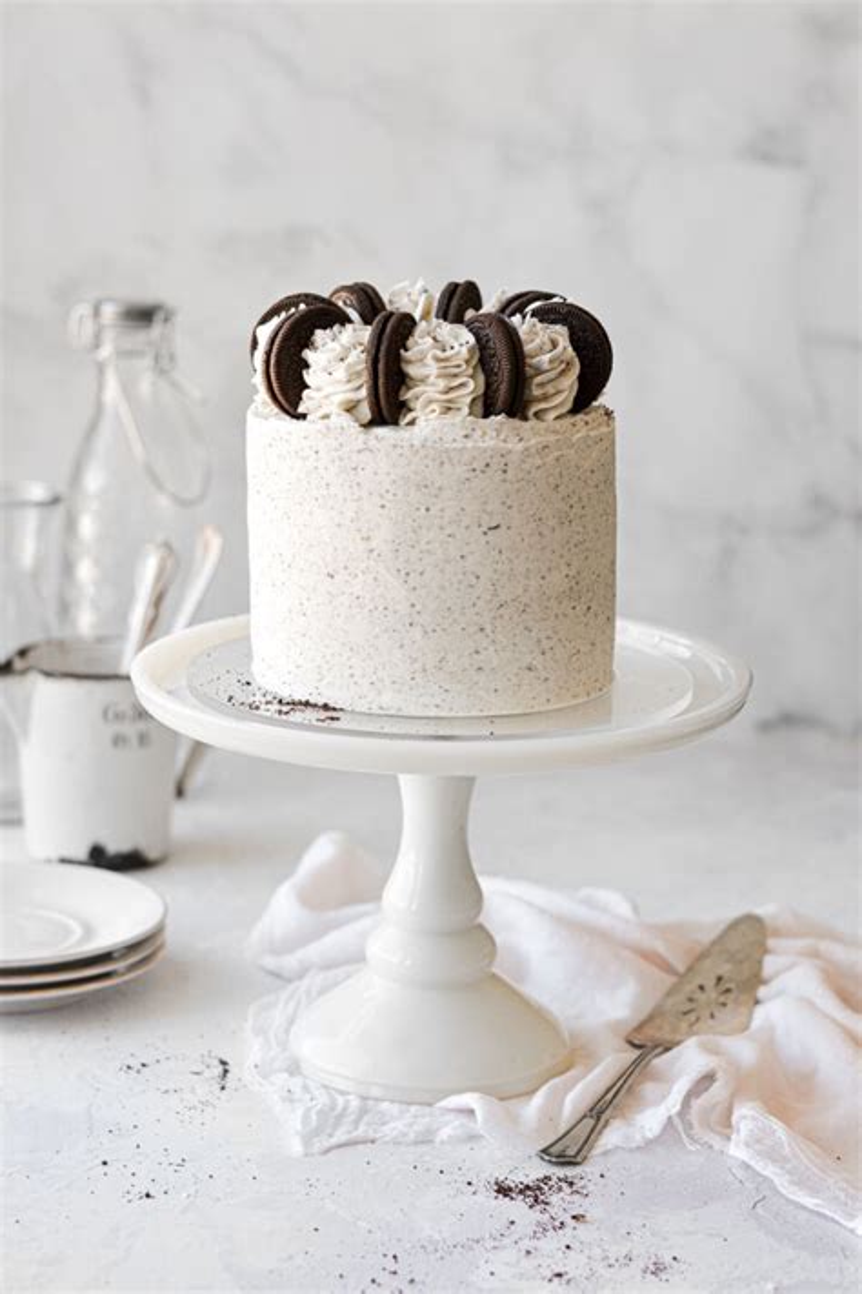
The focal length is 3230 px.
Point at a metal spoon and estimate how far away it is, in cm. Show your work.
Location: (182, 621)
Edges: (182, 796), (204, 526)
Apparent size = sqrt((204 - 182)^2 + (796 - 526)^2) = 271 px
Real size ≈ 14.5 cm
Distance = focal length * real size / apparent size = 3230 * 14.5 / 271 = 172.8 cm
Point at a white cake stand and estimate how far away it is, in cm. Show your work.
Location: (431, 879)
Edges: (360, 1092), (622, 623)
Apparent size = sqrt((622 - 360)^2 + (1092 - 623)^2) = 537 px
Real size ≈ 23.0 cm
Distance = focal length * real size / apparent size = 3230 * 23.0 / 537 = 138.3 cm
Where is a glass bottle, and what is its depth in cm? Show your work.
Location: (130, 463)
Edges: (108, 634), (148, 303)
Apparent size = sqrt((148 - 108)^2 + (634 - 303)^2) = 333 px
Real size ≈ 18.6 cm
Distance = focal length * real size / apparent size = 3230 * 18.6 / 333 = 180.4 cm
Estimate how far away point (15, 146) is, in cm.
194.7
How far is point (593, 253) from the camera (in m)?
1.937
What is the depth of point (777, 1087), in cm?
137.1
